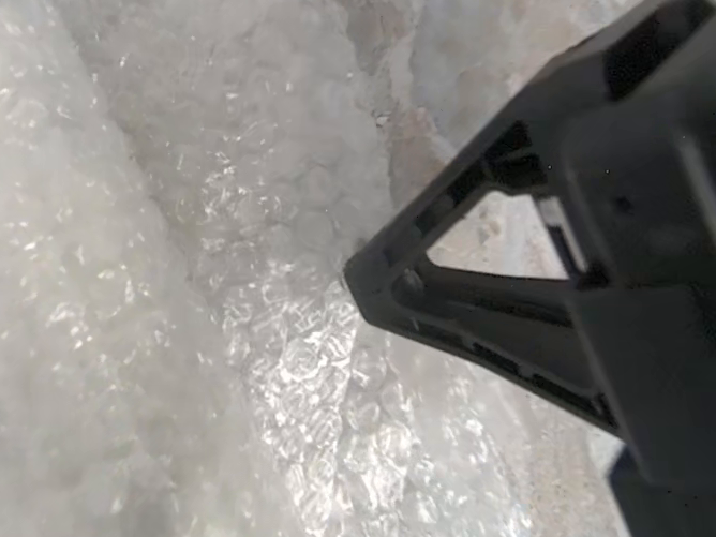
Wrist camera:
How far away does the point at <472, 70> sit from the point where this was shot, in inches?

8.8 inches.

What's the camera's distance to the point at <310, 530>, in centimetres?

20.2 centimetres.

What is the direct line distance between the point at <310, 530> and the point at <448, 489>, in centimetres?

4.2 centimetres.

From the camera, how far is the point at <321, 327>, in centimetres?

20.5 centimetres.

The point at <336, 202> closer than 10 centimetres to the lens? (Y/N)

N.

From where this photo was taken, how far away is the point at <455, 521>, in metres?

0.220 metres.

